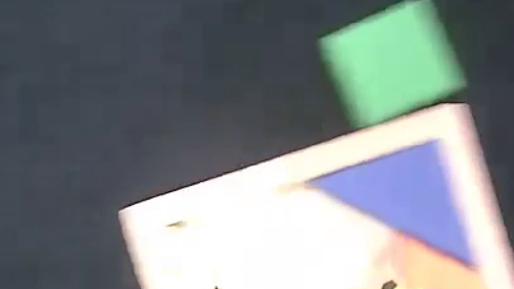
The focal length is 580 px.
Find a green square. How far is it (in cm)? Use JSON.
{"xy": [392, 61], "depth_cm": 21.2}
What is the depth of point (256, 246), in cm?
20.5
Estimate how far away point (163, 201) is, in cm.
20.4
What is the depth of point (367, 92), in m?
0.211
